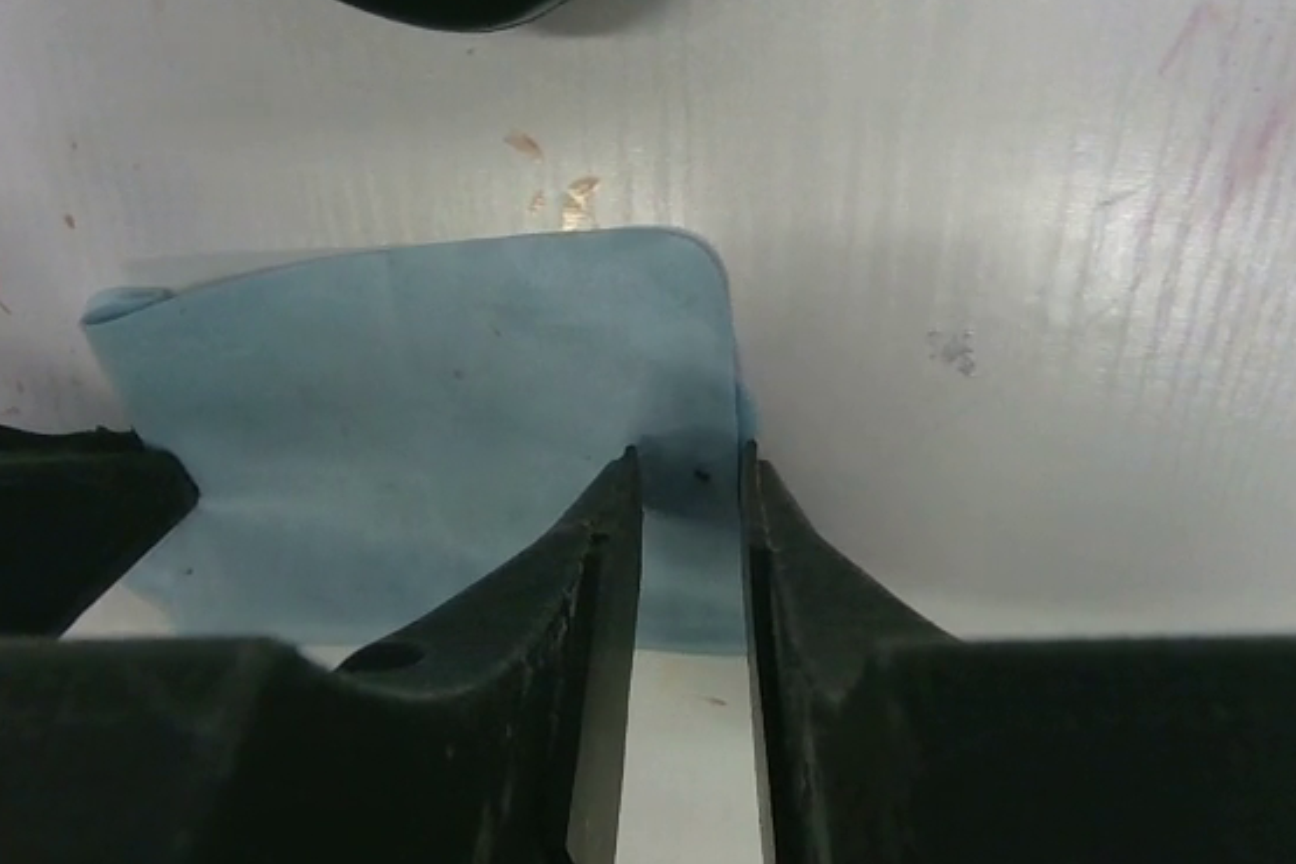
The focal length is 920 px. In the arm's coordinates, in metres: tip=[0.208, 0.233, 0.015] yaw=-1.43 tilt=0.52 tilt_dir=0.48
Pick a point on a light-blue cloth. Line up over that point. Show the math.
Light-blue cloth: pixel (381, 416)
Going straight down, the gripper lands at: (694, 476)
Error right in the picture ≈ -0.056 m
Error up in the picture ≈ 0.007 m
Picture right, in the arm's axes = (cos(yaw), sin(yaw)) = (cos(-1.43), sin(-1.43)) = (0.140, -0.990)
Picture up, in the arm's axes = (-sin(yaw), cos(yaw)) = (0.990, 0.140)
Move = error right * picture right + error up * picture up = -0.056 * (0.140, -0.990) + 0.007 * (0.990, 0.140) = (-0.001, 0.056) m
Goal = tip + move = (0.208, 0.233) + (-0.001, 0.056) = (0.207, 0.289) m
Distance to move = sqrt((-0.001)^2 + 0.056^2) = 0.056 m
Lined up already (within 0.02 m)? 0.056 >= 0.02, so no
